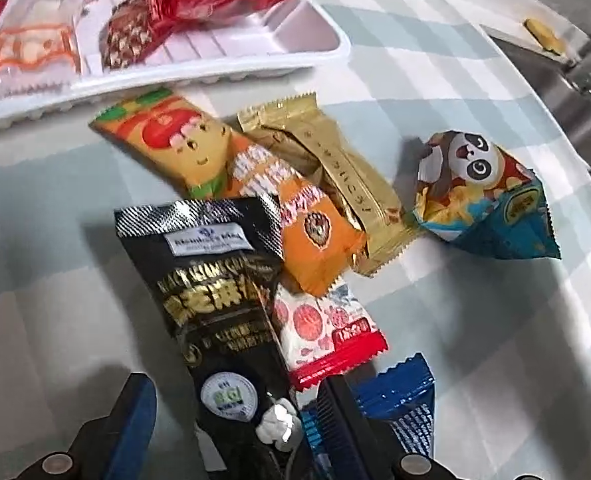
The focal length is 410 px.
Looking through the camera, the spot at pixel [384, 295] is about 7.9 inches away.
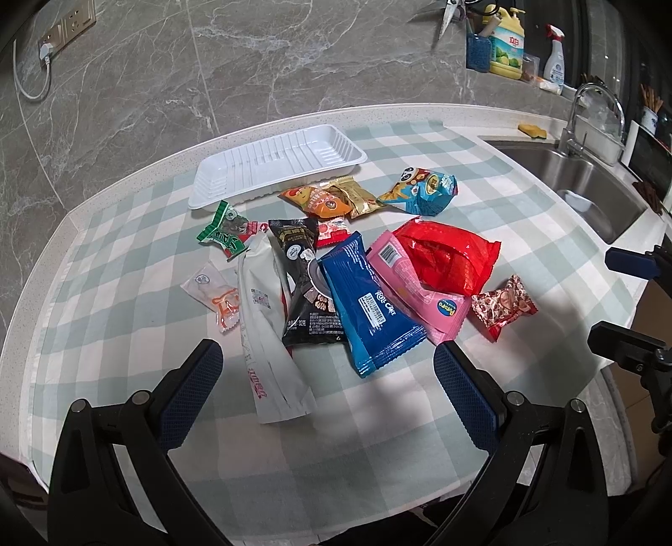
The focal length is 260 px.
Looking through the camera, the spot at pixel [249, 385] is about 8.8 inches away.
